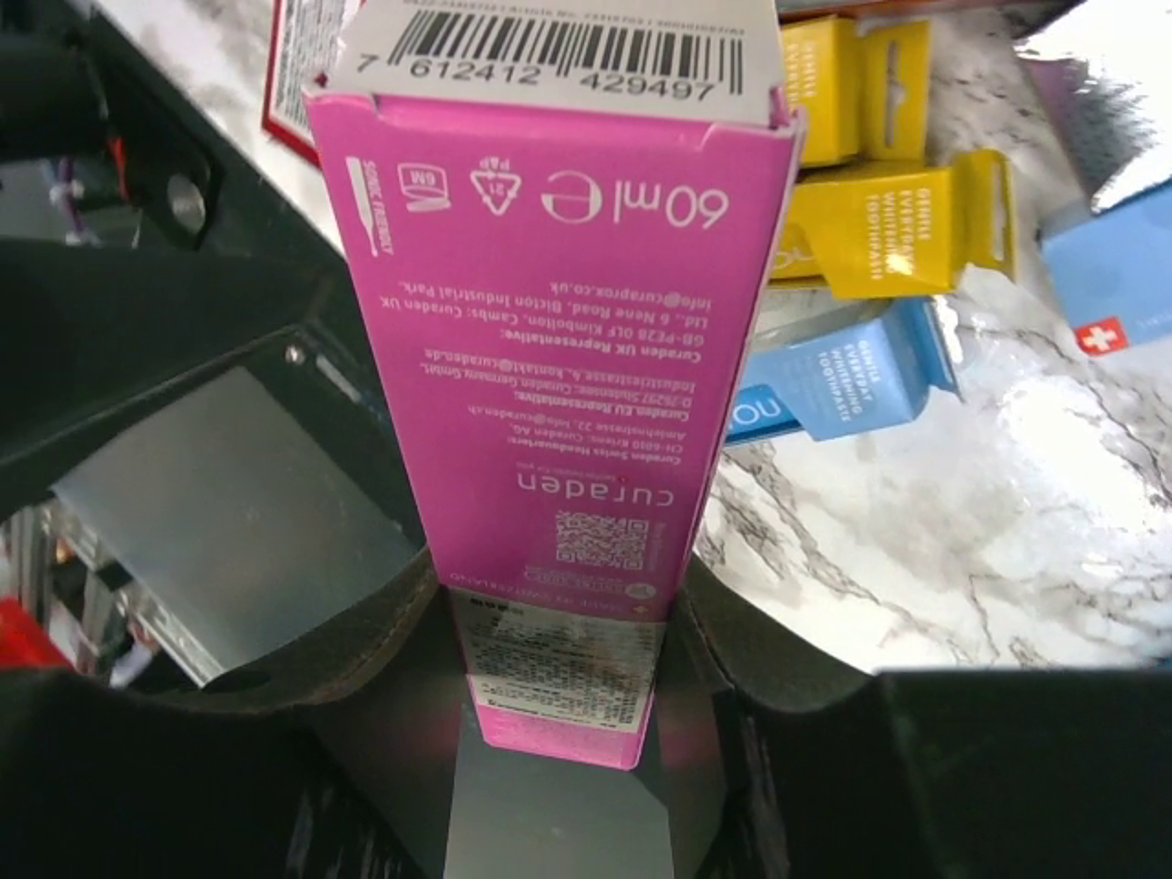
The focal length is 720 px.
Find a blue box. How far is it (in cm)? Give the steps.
Location: (852, 370)
Opposite edges: (820, 315), (846, 435)
Size in the image = sqrt((846 - 820)**2 + (435 - 315)**2) = 123 px
Physical size ~ 4.2 cm
Distance from the camera = focal length * physical size / size in the image = 720 * 4.2 / 123 = 24.6 cm
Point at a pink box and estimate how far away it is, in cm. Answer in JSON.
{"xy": [559, 174], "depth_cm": 5.2}
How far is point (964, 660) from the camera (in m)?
0.29
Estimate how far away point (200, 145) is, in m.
0.38
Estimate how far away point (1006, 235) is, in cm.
20.8
